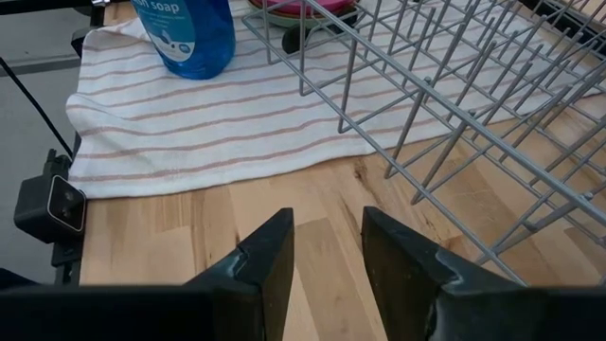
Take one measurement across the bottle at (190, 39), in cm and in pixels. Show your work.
Physical size ~ 10.0 cm
Edge pixels: (151, 39), (234, 39)
Size in pixels = 234 - 151 = 83 px
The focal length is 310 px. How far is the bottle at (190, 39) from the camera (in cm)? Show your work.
Depth = focal length * physical size / size in pixels = 310 * 10.0 / 83 = 37.3 cm
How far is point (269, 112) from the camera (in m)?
0.38
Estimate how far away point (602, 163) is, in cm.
35.2
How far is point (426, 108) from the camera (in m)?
0.38
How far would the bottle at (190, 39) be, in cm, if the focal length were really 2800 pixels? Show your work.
Depth = focal length * physical size / size in pixels = 2800 * 10.0 / 83 = 337.3 cm
